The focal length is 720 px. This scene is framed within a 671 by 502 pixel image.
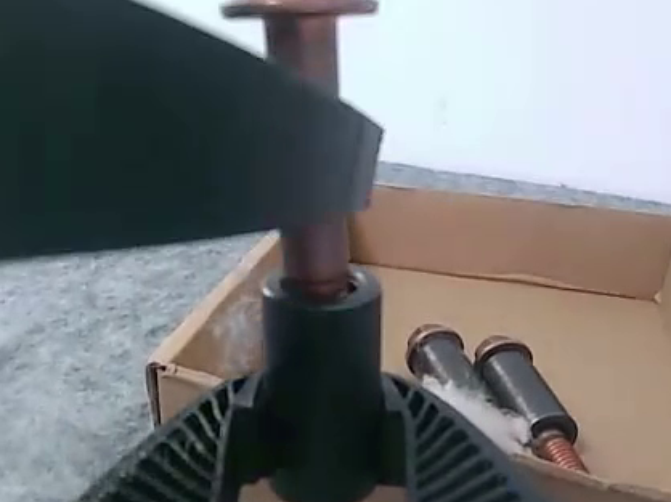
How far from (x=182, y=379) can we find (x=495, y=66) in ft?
0.964

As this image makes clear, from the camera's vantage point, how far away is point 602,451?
0.728ft

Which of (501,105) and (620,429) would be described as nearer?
(620,429)

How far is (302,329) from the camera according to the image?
0.105m

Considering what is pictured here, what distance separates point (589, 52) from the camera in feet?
1.283

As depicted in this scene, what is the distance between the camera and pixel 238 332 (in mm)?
236

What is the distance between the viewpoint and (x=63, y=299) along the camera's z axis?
310 mm

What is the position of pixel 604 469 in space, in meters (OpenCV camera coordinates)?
(0.081, 0.065, 0.215)

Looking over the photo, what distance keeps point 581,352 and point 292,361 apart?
190mm

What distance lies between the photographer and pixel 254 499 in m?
0.203

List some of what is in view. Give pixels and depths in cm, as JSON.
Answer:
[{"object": "black cylindrical sleeve", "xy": [323, 352], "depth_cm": 10.6}]

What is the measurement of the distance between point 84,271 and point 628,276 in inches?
9.37

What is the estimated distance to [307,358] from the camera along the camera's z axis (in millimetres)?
107

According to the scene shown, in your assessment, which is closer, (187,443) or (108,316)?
(187,443)

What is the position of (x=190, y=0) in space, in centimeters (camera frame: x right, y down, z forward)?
(-9.5, -16.5, 47.9)

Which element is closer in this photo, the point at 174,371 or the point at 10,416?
the point at 174,371

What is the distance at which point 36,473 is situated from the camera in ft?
0.721

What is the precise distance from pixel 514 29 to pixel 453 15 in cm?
3.6
